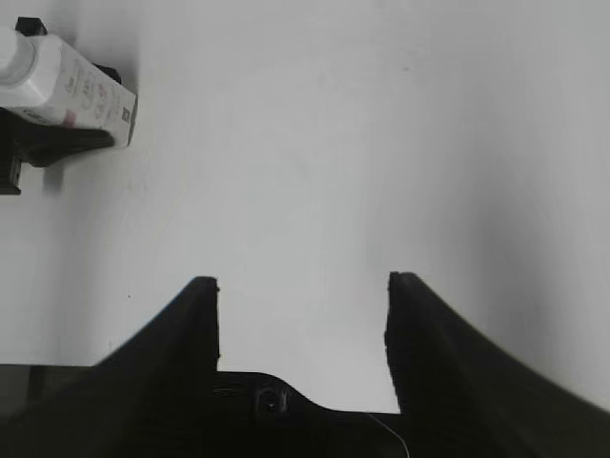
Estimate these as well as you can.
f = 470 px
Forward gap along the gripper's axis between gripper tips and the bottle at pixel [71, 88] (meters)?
0.263 m.
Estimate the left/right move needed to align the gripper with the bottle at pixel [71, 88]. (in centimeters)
Left by 16.7 cm.
